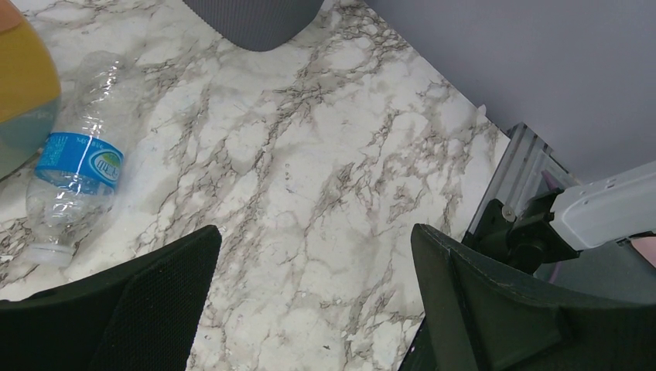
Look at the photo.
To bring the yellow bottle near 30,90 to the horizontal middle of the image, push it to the right.
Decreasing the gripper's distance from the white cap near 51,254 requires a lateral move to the left.
